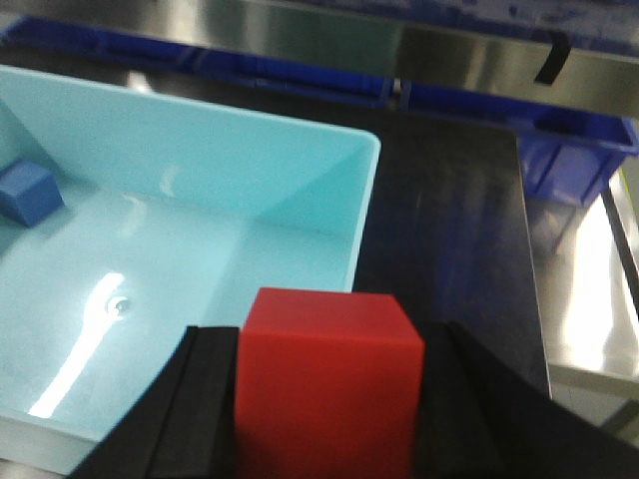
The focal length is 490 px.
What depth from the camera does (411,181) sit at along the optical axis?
47.9cm

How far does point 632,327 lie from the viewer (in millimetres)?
897

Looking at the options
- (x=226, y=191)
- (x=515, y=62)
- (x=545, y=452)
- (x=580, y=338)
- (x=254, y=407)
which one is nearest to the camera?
(x=545, y=452)

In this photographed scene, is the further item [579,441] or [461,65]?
[461,65]

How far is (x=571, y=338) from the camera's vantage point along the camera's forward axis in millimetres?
876

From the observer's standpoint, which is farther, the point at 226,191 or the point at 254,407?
the point at 226,191

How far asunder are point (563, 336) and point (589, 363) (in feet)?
0.271

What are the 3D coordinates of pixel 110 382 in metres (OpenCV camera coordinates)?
(-0.130, 0.100, 0.311)

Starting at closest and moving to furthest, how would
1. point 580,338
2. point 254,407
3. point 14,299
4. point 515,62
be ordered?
1. point 254,407
2. point 14,299
3. point 515,62
4. point 580,338

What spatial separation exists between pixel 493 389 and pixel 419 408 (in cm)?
1.6

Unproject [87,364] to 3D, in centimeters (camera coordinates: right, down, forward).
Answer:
(-14.8, 9.1, 31.9)

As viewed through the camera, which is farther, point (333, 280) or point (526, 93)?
point (526, 93)

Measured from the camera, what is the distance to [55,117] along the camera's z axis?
0.391m

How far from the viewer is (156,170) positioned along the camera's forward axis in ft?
1.330

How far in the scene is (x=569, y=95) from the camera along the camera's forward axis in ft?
1.617

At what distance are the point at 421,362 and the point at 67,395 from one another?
0.939 ft

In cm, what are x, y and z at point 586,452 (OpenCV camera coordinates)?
(3.5, 3.0, 6.5)

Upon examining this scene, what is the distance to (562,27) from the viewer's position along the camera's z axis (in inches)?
19.86

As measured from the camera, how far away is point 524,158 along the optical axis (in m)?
1.011

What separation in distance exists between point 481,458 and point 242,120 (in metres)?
0.314

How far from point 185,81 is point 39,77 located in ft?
0.702

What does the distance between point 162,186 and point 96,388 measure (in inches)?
6.78

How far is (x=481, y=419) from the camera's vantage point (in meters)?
0.081
